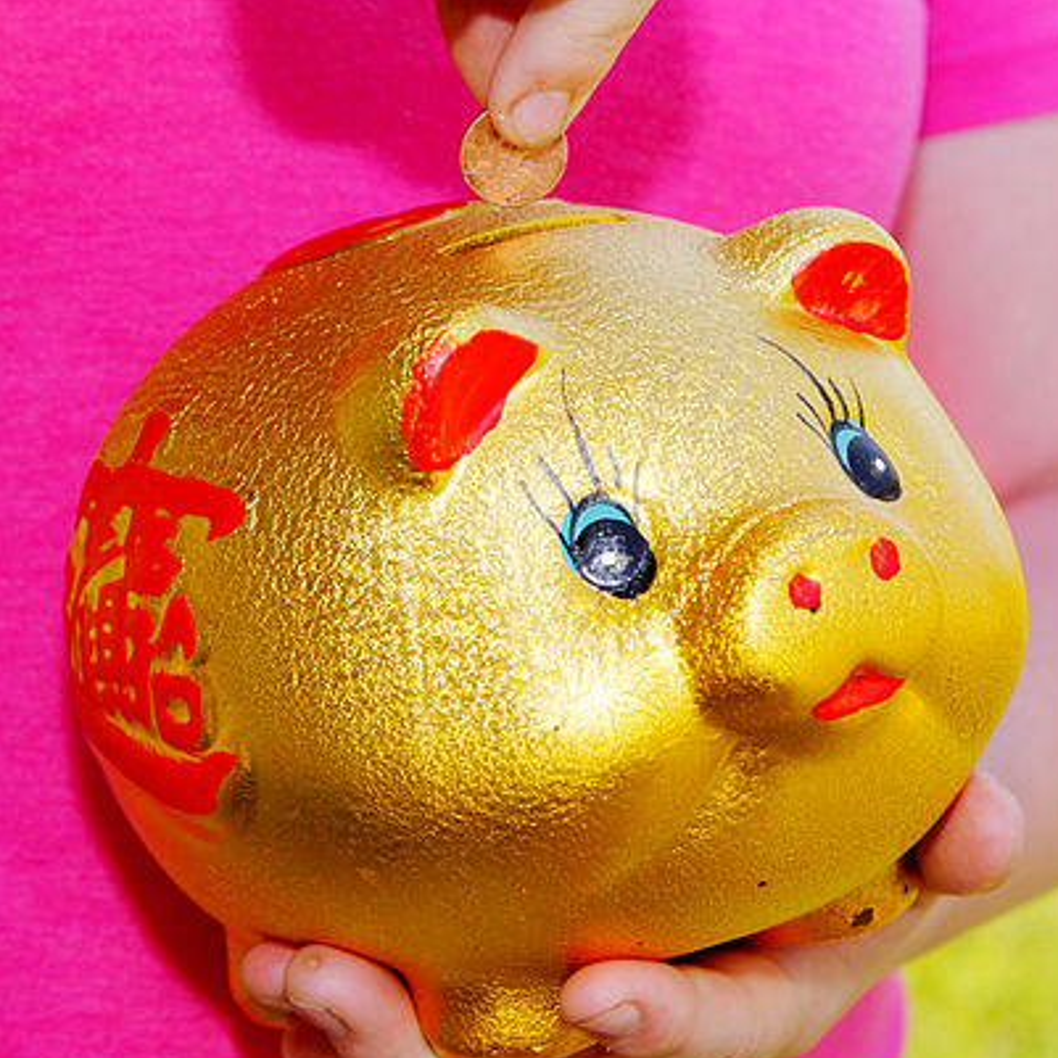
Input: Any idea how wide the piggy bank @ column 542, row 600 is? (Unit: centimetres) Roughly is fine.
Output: Approximately 15 centimeters.
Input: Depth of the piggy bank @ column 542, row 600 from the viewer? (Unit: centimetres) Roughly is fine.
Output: Depth: 64 centimeters.
